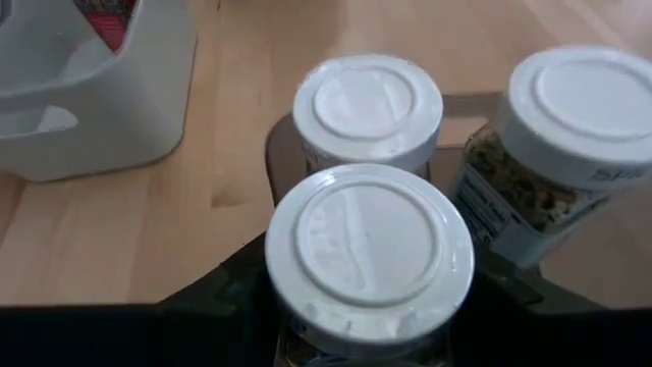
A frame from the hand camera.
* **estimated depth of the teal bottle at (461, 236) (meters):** No teal bottle in this image
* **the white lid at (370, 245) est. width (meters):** 0.042
